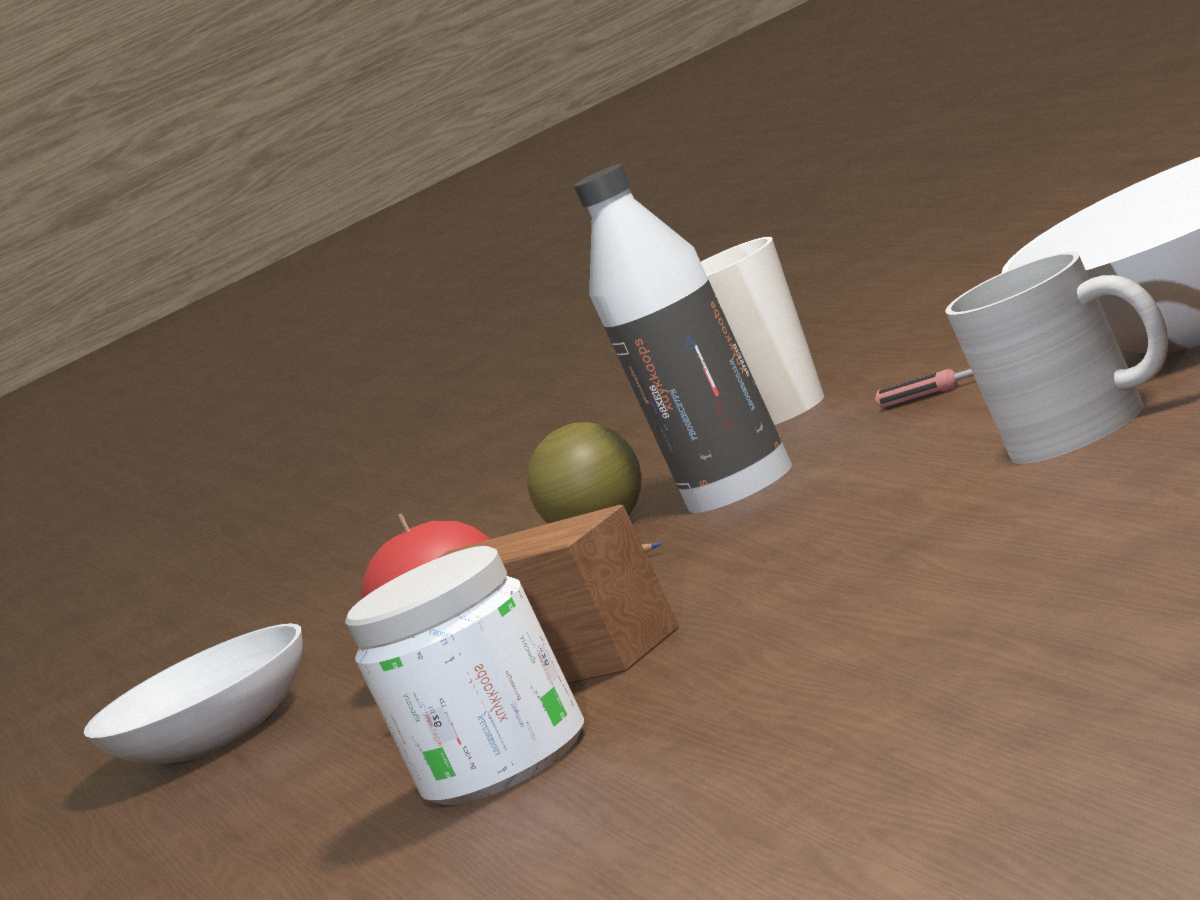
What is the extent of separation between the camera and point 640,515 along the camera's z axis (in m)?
2.067

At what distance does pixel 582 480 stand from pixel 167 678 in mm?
268

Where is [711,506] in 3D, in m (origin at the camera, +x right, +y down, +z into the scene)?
(0.063, 0.032, 1.996)

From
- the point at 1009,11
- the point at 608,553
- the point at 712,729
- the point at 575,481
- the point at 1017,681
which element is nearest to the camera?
the point at 1017,681

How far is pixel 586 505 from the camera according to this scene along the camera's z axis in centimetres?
203.1

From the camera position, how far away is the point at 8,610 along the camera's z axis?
9.048ft

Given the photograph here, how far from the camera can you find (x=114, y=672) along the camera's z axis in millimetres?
2322

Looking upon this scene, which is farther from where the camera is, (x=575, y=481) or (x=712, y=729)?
(x=575, y=481)

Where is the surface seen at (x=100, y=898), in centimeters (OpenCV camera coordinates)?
(-25.0, 22.4, 176.9)

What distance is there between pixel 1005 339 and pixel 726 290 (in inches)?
15.13

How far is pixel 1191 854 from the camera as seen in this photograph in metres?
1.179

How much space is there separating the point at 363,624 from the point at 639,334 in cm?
40.1

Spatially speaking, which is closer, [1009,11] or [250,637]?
[250,637]

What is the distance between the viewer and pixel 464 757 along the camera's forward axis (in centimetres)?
162.2

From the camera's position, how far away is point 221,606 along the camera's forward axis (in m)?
2.377

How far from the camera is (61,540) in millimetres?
2987

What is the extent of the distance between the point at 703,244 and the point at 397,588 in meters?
1.355
